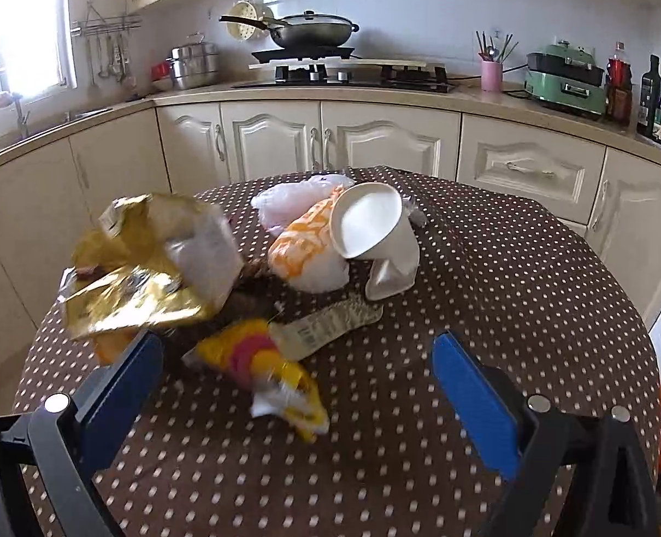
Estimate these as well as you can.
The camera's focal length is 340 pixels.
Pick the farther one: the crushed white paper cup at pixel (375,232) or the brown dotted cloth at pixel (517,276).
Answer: The brown dotted cloth.
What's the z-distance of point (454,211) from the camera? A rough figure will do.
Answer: 38 cm.
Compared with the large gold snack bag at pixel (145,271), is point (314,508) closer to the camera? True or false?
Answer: True.
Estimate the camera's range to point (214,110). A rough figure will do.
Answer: 107 cm.
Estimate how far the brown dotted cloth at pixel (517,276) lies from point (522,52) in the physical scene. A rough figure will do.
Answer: 120 cm.
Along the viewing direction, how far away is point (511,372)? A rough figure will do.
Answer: 19 cm.
